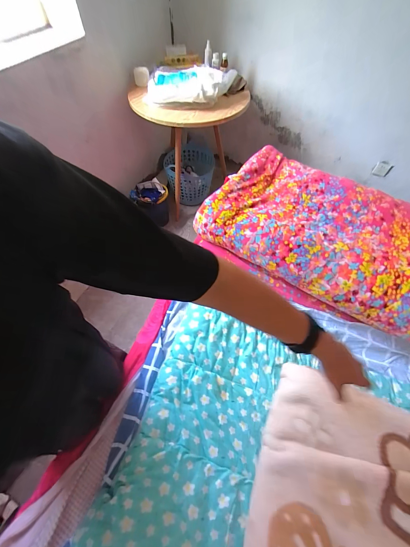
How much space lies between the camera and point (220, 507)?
60.3 cm

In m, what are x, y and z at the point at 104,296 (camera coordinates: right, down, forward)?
(-0.606, 0.140, 1.434)

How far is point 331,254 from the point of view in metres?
0.790

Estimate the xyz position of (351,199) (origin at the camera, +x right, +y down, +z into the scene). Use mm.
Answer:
(564, -285, 912)

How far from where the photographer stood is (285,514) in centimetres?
53.8

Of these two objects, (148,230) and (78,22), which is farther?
(78,22)

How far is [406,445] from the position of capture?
0.577 metres

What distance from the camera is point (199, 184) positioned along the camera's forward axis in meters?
1.639

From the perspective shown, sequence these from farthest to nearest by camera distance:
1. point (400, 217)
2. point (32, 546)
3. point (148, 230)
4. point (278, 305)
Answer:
1. point (400, 217)
2. point (32, 546)
3. point (278, 305)
4. point (148, 230)

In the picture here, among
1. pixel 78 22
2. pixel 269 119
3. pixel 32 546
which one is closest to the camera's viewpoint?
pixel 32 546

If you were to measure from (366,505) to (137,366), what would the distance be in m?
0.702

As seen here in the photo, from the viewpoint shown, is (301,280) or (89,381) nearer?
(89,381)

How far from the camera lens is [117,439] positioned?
69.9 cm

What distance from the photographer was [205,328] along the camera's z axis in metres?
0.808

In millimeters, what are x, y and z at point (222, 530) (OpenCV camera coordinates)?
(44, 632, 584)

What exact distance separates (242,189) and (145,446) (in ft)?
2.994

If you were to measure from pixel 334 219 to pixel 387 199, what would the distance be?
24.0 cm

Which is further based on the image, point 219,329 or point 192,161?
point 192,161

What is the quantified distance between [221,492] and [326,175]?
1157 millimetres

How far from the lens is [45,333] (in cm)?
39.6

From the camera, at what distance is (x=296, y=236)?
2.742 ft

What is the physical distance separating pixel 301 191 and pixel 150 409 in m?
0.964

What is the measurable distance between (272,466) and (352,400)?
266 millimetres
